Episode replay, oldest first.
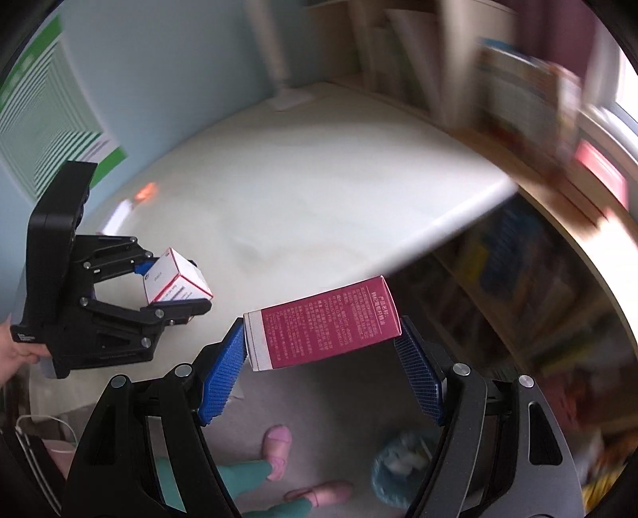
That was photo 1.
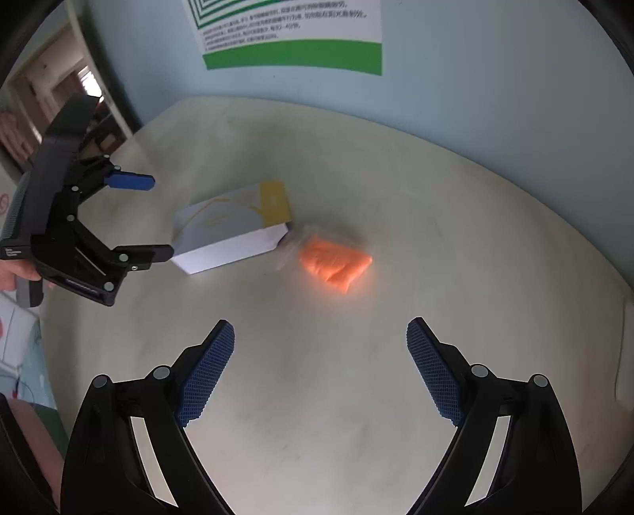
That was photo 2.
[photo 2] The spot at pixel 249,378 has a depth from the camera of 6.6 inches.
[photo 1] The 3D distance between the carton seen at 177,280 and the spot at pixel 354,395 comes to 33.2 inches.
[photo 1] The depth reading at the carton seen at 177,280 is 6.0 inches.
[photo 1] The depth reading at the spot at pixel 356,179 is 12.8 inches.
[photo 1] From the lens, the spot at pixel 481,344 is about 29.3 inches away.
